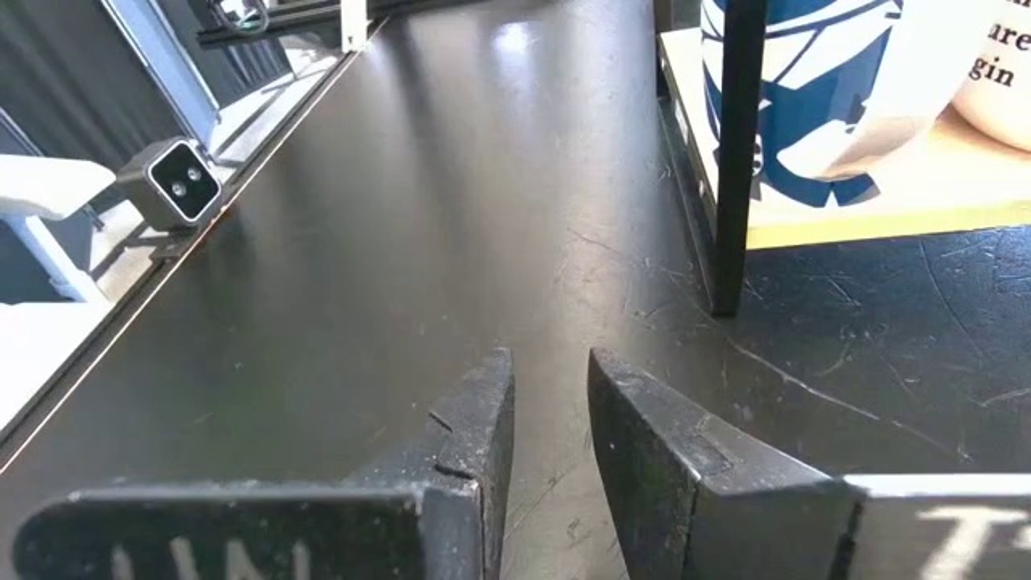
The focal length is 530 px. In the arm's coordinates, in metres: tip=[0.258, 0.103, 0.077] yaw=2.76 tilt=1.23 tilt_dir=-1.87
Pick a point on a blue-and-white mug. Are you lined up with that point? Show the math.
Blue-and-white mug: pixel (867, 58)
Where the gripper would land, going straight down: (606, 547)
Error right in the picture ≈ 0.092 m
Error up in the picture ≈ 0.076 m
Picture right, in the arm's axes = (cos(yaw), sin(yaw)) = (cos(2.76), sin(2.76)) = (-0.928, 0.372)
Picture up, in the arm's axes = (-sin(yaw), cos(yaw)) = (-0.372, -0.928)
Move = error right * picture right + error up * picture up = 0.092 * (-0.928, 0.372) + 0.076 * (-0.372, -0.928) = (-0.114, -0.036) m
Goal = tip + move = (0.258, 0.103) + (-0.114, -0.036) = (0.144, 0.067) m
Distance to move = sqrt((-0.114)^2 + (-0.036)^2) = 0.120 m
Lined up (within 0.02 m)? 0.120 >= 0.02, so no
